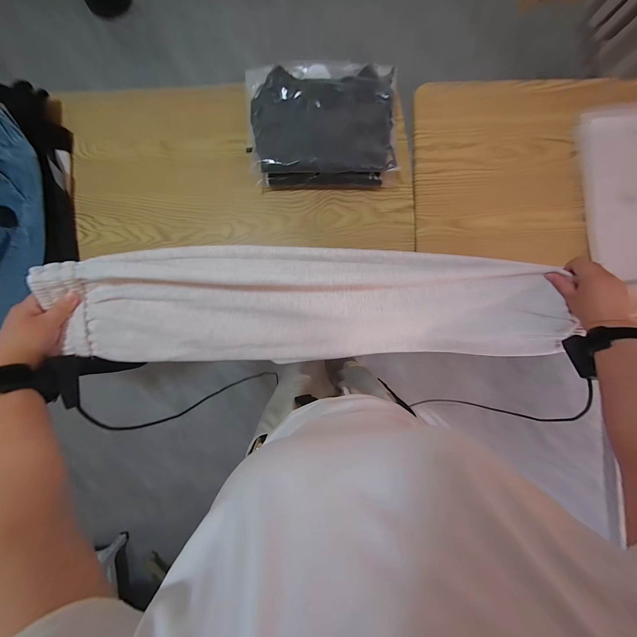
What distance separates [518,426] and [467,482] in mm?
1617

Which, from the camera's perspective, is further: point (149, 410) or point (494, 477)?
point (149, 410)

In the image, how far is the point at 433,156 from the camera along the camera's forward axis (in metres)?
0.61

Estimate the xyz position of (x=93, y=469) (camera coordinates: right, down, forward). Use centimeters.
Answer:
(-116.6, 78.4, 138.5)

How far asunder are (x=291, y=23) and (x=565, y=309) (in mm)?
1955

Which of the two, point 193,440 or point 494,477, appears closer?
point 494,477

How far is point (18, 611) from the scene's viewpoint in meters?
0.24

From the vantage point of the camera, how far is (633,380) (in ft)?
1.13

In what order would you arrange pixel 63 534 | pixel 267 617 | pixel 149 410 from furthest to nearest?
1. pixel 149 410
2. pixel 63 534
3. pixel 267 617

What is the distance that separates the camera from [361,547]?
163 millimetres

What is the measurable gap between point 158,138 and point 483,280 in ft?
2.50

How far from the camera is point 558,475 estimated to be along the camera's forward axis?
1.33m

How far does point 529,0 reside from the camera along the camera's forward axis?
4.482ft

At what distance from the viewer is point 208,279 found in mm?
393

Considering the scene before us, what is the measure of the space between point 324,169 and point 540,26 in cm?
183.1

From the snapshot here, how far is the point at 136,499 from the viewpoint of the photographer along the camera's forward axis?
4.594 feet

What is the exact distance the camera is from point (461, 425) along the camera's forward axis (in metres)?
1.49

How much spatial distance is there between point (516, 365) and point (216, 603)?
1.62 metres

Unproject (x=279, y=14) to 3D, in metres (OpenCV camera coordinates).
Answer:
(-0.210, -1.624, 1.429)

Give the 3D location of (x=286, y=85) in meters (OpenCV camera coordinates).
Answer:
(-0.065, -0.481, 0.552)

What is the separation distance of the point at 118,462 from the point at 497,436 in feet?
6.66

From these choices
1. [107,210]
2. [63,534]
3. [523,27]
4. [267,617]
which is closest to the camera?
[267,617]

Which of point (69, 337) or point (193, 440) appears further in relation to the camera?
point (193, 440)
